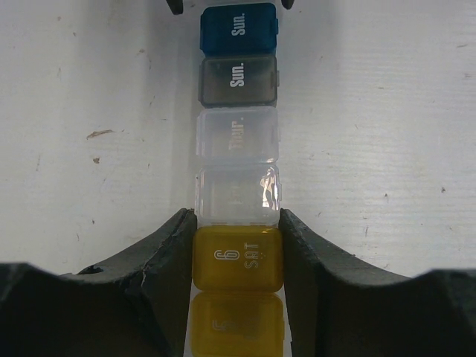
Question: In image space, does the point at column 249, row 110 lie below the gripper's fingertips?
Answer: No

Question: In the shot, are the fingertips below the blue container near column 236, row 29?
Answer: Yes

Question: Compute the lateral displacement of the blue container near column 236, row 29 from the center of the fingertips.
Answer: Left: 2 millimetres

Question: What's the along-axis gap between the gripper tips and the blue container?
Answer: Approx. 71 millimetres

